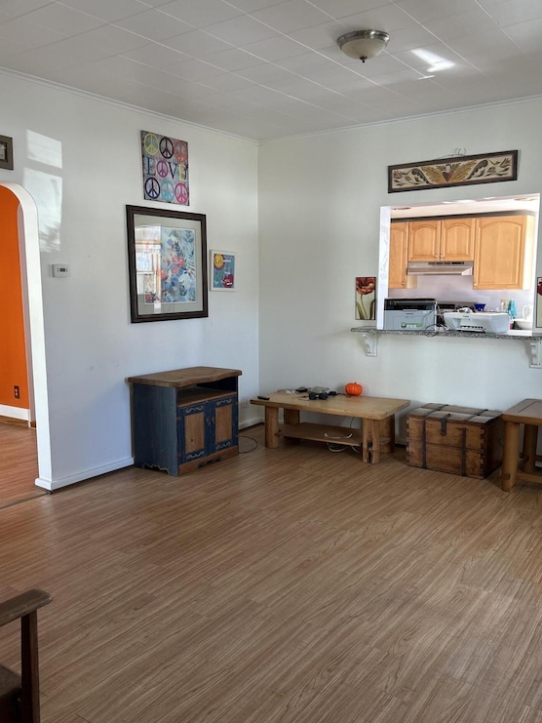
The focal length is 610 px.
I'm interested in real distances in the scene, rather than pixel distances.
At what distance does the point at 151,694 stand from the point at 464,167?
13.8 ft

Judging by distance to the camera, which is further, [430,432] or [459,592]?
[430,432]

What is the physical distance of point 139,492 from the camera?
4266 mm

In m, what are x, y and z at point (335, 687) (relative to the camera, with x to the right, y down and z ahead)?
(0.23, 1.18, 2.21)

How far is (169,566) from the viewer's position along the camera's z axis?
3.15m

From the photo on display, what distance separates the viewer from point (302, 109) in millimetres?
4749

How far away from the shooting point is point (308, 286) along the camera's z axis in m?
5.72

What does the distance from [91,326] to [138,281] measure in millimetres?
549

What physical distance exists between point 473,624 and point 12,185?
3.63 meters

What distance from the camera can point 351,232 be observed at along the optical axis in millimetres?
5421

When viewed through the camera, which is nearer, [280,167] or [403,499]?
[403,499]

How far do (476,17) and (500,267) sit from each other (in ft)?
12.8

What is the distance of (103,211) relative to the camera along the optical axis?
448 centimetres

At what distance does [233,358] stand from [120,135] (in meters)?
2.19

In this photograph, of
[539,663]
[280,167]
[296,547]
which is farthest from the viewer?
[280,167]

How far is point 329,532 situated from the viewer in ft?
11.6

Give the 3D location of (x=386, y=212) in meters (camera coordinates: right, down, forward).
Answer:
(0.99, -1.28, 5.27)

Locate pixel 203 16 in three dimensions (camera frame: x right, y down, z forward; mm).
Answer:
(-334, -1701, 3043)

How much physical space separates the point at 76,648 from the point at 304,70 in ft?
11.2

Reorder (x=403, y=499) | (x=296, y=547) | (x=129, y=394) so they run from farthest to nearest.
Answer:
(x=129, y=394), (x=403, y=499), (x=296, y=547)

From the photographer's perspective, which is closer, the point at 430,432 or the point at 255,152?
the point at 430,432

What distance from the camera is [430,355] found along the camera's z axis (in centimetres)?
511

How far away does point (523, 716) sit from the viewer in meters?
2.05
